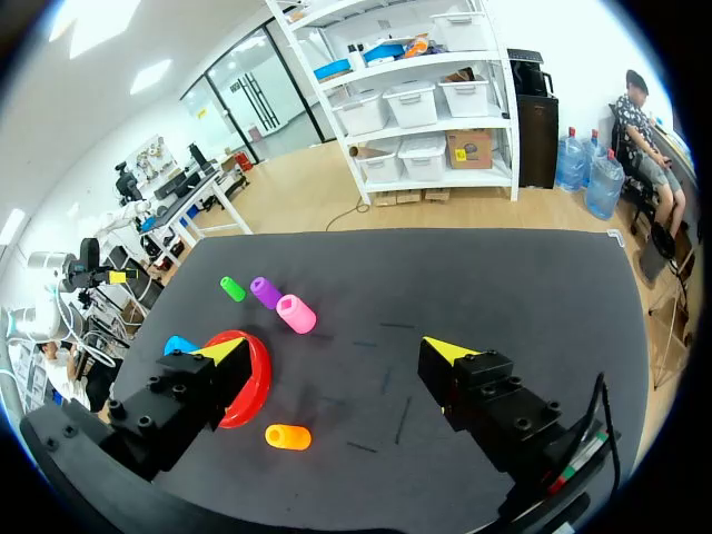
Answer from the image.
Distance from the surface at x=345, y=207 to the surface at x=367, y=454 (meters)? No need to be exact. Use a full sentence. Going straight from the surface at x=367, y=454 to the surface at x=345, y=207 covers 1.8 m.
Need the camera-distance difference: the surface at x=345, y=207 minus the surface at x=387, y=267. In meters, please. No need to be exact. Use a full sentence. Along the optical axis, the surface at x=345, y=207 lies beyond the surface at x=387, y=267 by 1.5 m.
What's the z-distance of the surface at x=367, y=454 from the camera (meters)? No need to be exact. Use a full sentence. From the lens, the surface at x=367, y=454 is about 0.2 m away.
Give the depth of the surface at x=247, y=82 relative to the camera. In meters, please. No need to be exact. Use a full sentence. In camera coordinates, the surface at x=247, y=82 has a depth of 2.7 m.
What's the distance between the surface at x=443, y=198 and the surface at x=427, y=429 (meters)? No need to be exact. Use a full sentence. Between the surface at x=443, y=198 and the surface at x=427, y=429, the distance is 1.5 m.
